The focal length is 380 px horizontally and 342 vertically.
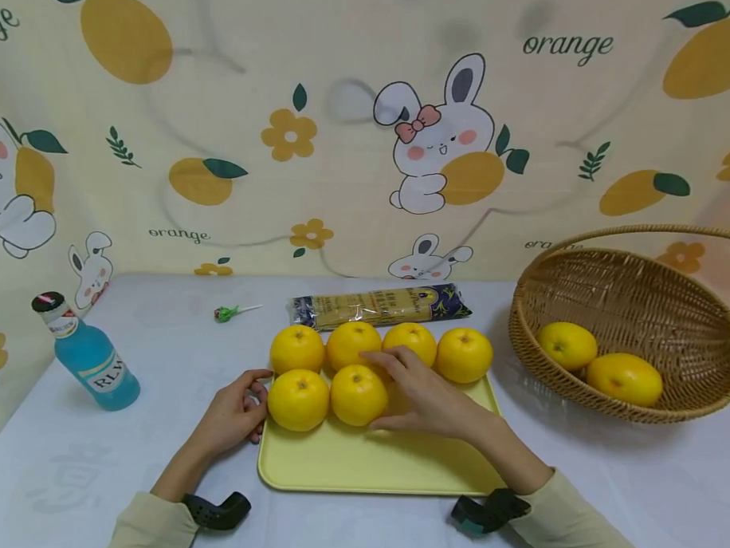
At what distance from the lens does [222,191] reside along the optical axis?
528 mm

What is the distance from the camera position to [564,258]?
2.066ft

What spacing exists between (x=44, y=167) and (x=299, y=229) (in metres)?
0.350

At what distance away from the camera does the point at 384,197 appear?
562 millimetres

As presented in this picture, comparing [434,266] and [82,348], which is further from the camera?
[434,266]

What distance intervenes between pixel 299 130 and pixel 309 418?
38.9 cm

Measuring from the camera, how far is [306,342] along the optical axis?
1.632 ft

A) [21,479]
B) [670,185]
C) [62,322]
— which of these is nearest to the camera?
[62,322]

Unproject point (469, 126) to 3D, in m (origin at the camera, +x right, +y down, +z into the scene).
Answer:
(0.124, -0.197, 0.473)

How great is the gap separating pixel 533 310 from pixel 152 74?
0.625 meters

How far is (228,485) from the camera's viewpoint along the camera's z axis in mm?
426

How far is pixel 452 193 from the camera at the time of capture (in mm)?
560

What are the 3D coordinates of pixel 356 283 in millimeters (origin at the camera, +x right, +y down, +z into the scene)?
(-17, 20, 690)

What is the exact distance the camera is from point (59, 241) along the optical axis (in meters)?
0.500

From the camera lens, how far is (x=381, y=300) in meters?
0.636

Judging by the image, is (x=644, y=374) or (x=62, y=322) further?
(x=644, y=374)

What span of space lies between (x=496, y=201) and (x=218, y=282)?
1.643 feet

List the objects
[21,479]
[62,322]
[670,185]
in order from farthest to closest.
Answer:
[670,185] → [21,479] → [62,322]

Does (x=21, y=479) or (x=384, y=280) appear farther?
(x=384, y=280)

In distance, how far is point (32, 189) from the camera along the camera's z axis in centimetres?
44.5

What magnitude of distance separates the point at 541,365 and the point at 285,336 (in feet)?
1.051

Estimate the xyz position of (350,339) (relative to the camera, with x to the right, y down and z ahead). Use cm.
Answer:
(-1.9, 9.8, 50.6)

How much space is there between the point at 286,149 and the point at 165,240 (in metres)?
0.289
